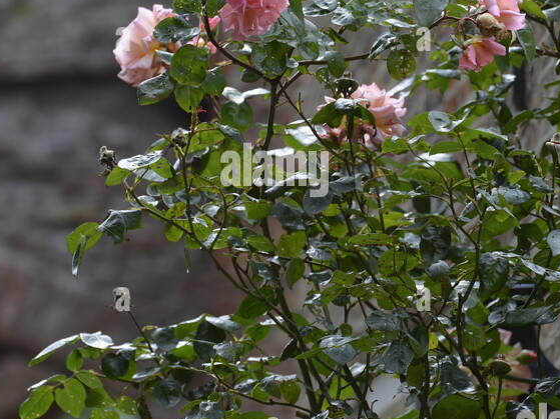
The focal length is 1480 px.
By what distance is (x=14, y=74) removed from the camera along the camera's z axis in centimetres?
983

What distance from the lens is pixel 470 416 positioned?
2.69 m

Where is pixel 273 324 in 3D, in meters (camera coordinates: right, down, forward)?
(-0.01, 0.22, 2.87)

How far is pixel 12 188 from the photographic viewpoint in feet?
31.8

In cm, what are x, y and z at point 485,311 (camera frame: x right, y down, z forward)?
(36, 18, 261)

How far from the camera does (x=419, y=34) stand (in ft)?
8.66

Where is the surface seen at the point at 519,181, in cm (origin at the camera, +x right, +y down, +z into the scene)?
(42, -5, 258)

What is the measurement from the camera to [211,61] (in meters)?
2.67

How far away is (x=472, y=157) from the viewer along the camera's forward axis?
381cm

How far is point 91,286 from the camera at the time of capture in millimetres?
9337

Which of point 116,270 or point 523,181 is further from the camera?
point 116,270

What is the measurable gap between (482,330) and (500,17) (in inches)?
22.2

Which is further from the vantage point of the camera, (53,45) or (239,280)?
(53,45)

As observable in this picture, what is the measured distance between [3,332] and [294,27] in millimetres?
7084

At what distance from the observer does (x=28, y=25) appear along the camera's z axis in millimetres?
9945

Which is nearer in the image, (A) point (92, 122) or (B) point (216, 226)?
(B) point (216, 226)

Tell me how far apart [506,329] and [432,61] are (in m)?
0.56

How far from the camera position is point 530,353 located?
288 centimetres

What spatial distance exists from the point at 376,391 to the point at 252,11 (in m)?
2.77

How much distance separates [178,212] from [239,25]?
418 mm

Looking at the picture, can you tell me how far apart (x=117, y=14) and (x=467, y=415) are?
24.7 feet
